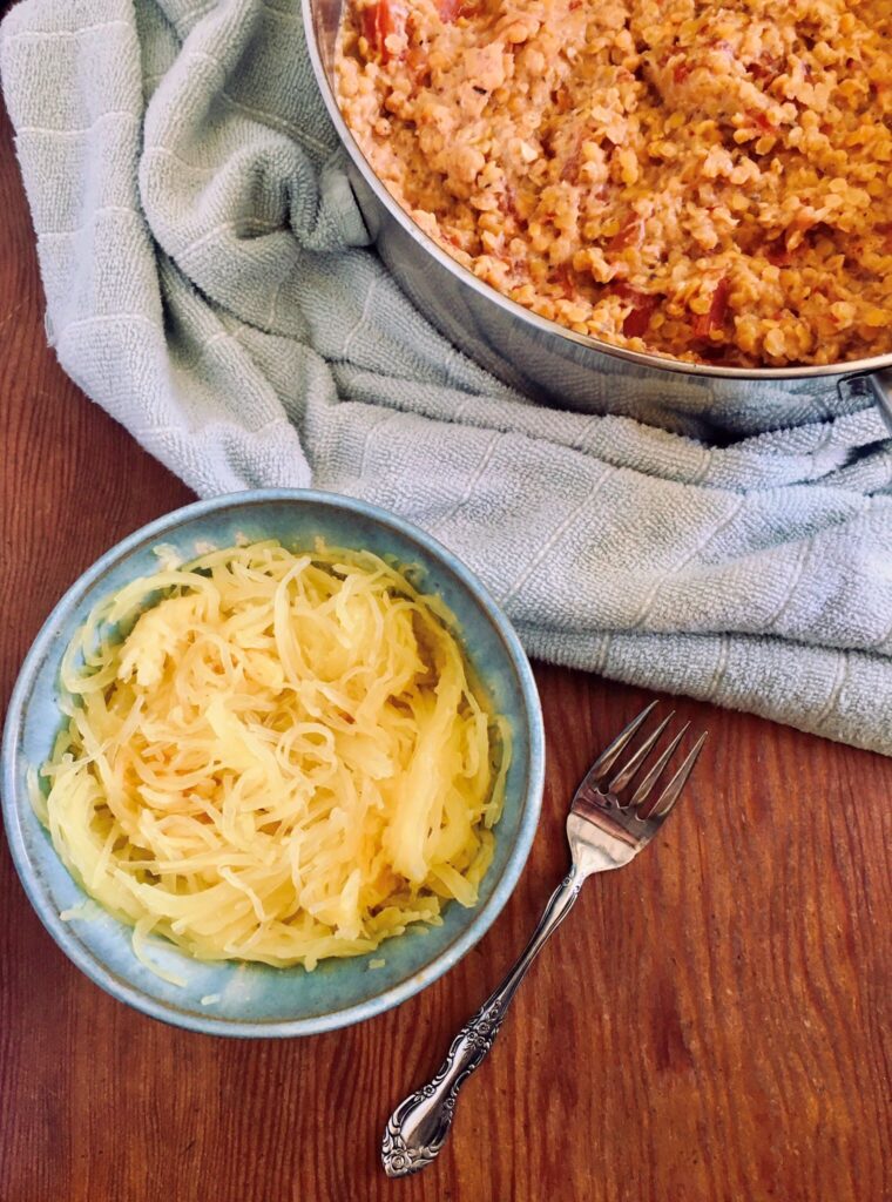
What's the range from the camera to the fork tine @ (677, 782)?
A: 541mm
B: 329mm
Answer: A
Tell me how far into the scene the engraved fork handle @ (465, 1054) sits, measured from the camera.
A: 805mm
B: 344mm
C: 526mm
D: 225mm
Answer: C
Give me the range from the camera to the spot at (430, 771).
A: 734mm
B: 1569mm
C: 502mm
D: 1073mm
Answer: C
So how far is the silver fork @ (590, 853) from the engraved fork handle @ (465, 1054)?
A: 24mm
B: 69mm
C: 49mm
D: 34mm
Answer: B
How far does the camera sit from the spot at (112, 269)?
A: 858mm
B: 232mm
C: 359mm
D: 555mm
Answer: D
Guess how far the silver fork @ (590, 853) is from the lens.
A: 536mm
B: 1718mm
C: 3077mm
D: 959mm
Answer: A
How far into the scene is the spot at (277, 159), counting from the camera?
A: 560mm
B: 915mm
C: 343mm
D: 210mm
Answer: A
